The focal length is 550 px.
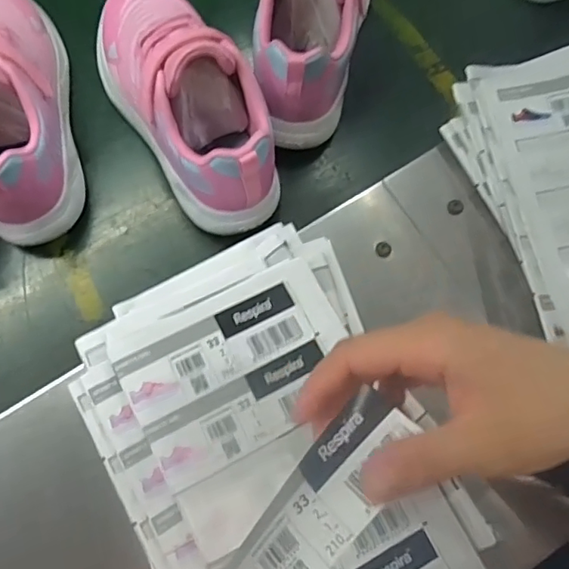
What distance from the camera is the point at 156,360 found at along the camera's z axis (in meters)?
0.338

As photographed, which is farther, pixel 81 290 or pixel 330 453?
pixel 81 290

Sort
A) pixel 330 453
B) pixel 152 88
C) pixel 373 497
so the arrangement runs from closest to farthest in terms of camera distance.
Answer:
pixel 373 497 < pixel 330 453 < pixel 152 88

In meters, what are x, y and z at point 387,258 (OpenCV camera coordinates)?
(0.075, -0.020, 0.411)

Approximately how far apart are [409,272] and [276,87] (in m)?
0.166

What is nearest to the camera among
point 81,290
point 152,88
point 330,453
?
point 330,453

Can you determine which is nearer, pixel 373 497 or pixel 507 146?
pixel 373 497

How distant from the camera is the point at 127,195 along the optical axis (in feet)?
1.414

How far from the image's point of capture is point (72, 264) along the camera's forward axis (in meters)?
0.410

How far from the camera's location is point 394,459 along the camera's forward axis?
0.698ft

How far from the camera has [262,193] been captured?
0.386m

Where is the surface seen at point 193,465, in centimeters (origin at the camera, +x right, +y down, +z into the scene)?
(-5.6, 10.9, 32.9)

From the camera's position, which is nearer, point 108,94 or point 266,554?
point 266,554

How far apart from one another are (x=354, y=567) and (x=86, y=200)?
320 mm

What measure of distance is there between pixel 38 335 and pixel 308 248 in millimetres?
211

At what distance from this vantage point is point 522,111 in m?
0.427

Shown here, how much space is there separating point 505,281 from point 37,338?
35.5cm

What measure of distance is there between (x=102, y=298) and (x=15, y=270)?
7.2cm

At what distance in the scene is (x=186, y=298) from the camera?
375mm

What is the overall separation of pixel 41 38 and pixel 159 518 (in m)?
0.365

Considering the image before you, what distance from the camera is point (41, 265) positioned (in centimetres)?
41.0

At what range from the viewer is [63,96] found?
41.8 centimetres

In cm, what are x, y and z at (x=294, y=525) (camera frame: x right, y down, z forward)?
(0.3, 9.8, 22.7)
